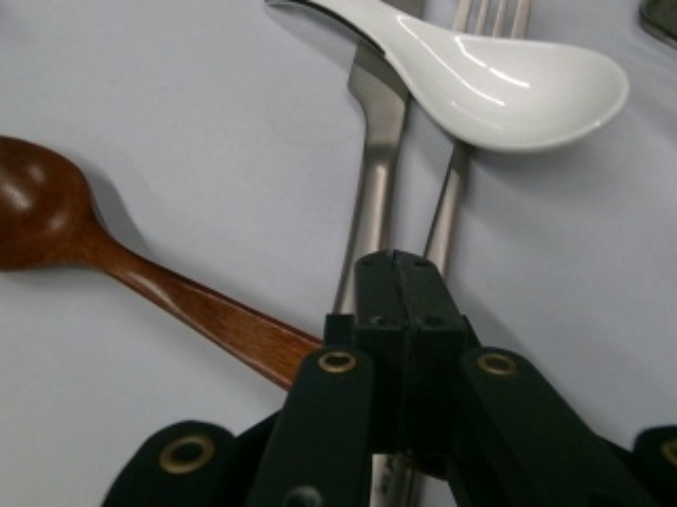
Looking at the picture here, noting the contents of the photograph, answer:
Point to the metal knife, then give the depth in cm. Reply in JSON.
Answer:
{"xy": [377, 138], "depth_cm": 13.6}

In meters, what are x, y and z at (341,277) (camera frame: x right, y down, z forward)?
(0.001, 0.006, 0.122)

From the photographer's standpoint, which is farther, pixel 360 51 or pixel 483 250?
pixel 360 51

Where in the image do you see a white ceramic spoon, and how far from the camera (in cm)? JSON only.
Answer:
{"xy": [504, 87], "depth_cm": 12.6}

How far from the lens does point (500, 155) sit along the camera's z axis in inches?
5.23

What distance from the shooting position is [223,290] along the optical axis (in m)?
0.128

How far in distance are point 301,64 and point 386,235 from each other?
0.075 metres

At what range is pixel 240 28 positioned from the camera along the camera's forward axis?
6.76 inches

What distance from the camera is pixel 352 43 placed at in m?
0.160

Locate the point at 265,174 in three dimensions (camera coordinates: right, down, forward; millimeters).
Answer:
(-22, -24, 142)

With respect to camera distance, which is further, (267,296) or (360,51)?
(360,51)

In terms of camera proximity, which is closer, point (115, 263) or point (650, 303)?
point (650, 303)

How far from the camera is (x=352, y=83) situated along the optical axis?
0.149 meters

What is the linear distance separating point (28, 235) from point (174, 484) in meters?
0.114

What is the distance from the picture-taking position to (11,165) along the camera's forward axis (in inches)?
4.97

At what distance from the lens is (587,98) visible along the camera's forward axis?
114 mm

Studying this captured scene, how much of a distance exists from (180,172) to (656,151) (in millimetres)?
141

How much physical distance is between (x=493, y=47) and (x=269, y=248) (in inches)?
3.41

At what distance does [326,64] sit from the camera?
0.515 ft
